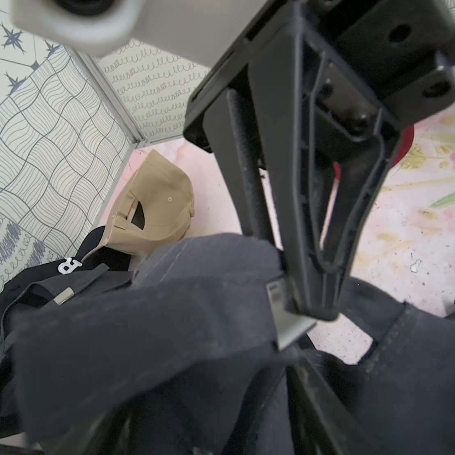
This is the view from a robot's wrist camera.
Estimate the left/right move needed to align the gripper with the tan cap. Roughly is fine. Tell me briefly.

Around 11 cm to the left.

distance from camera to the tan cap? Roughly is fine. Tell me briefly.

Approximately 52 cm.

